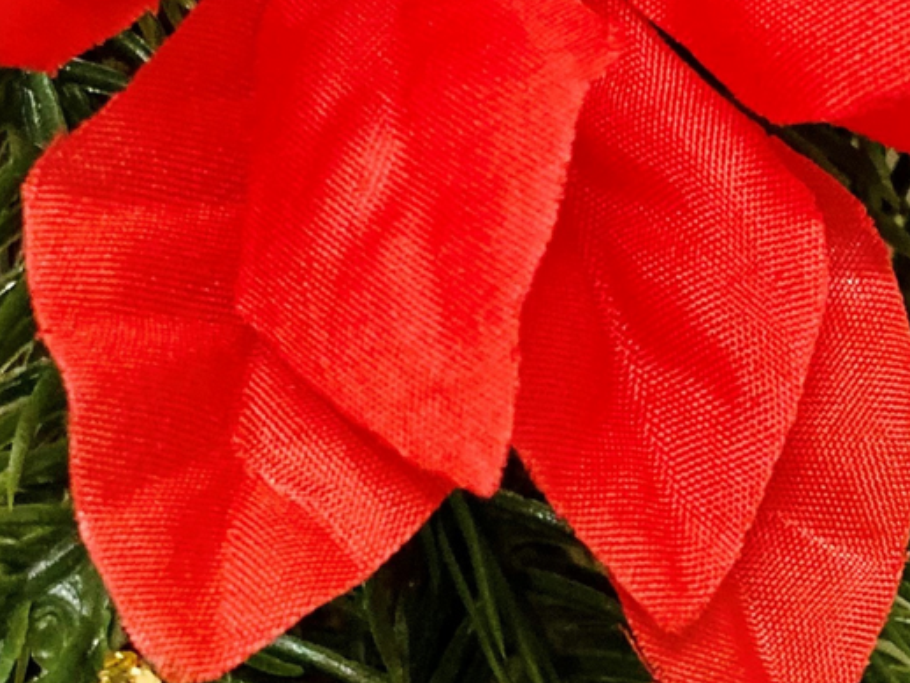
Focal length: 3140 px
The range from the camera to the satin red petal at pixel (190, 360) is 8.9 inches.
